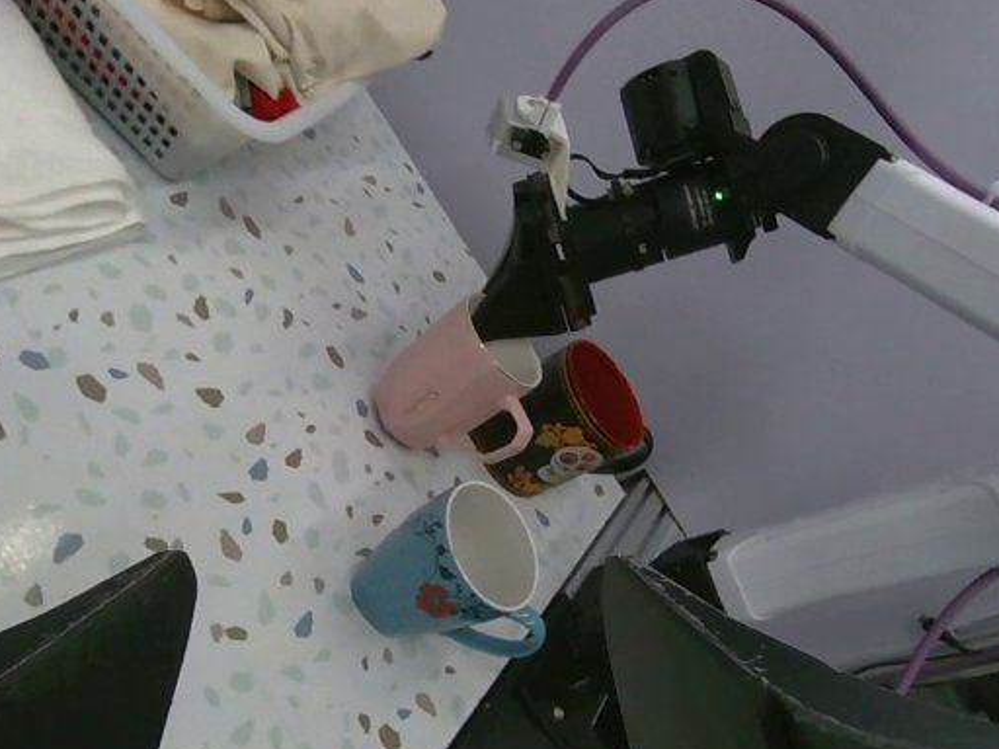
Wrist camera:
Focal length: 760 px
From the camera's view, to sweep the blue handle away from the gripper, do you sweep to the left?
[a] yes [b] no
[b] no
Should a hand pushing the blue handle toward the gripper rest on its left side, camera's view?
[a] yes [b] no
[b] no
